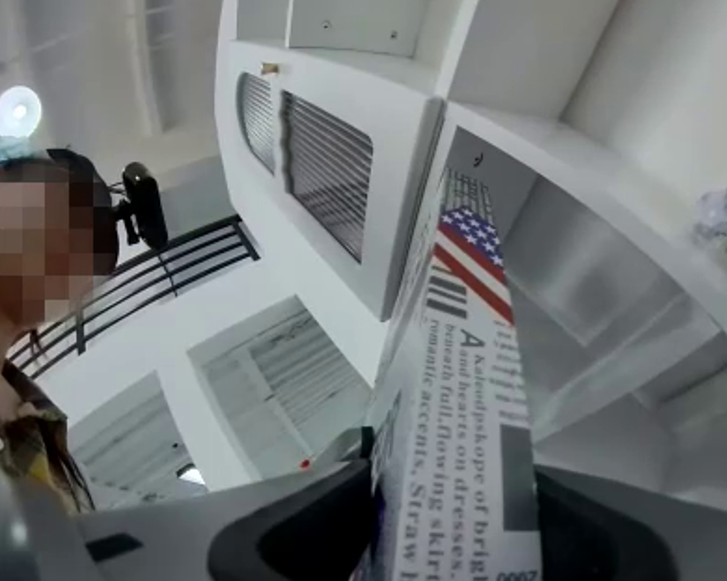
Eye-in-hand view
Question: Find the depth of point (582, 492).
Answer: 4.9 centimeters

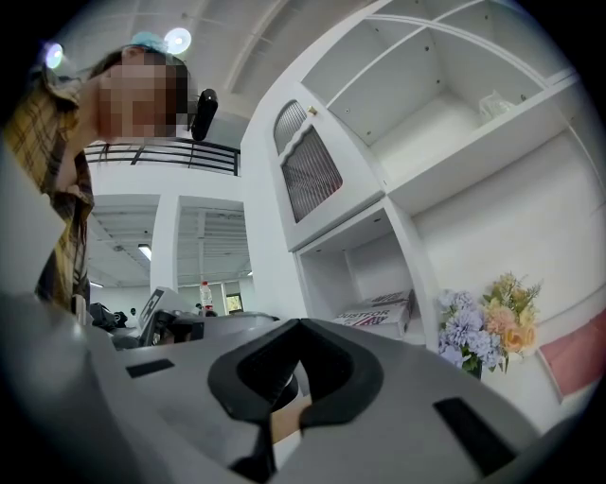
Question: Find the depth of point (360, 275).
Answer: 51.2 centimeters

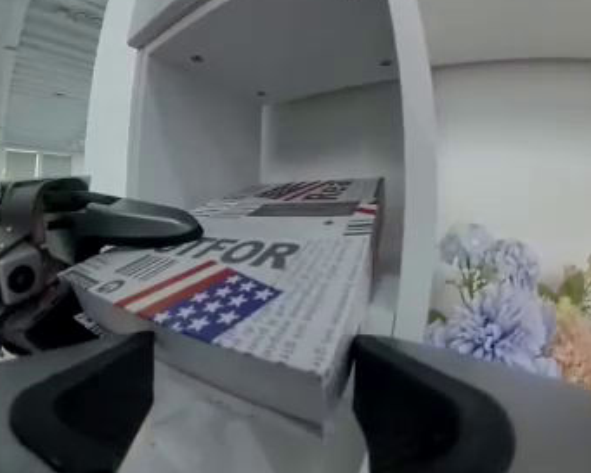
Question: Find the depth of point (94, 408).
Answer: 4.9 centimeters

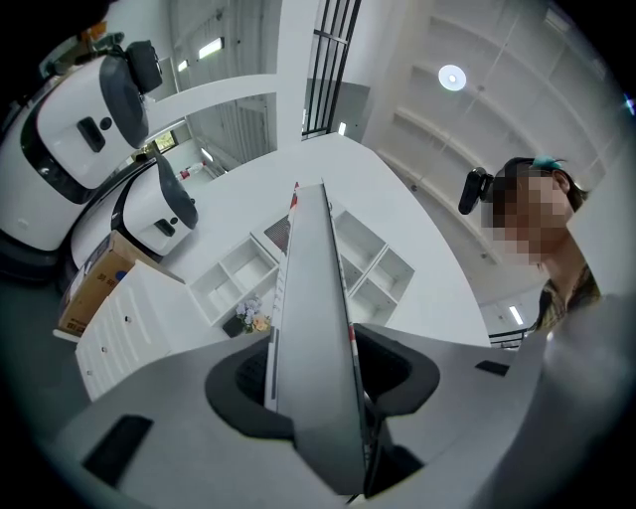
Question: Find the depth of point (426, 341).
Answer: 6.6 centimeters

